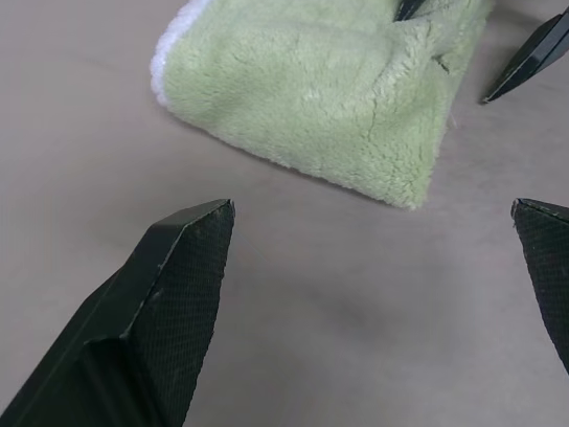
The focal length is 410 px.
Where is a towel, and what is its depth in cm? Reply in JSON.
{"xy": [314, 85], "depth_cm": 15.6}
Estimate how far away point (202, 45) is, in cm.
16.3
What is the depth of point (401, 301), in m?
0.143
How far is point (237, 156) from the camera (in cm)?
16.9
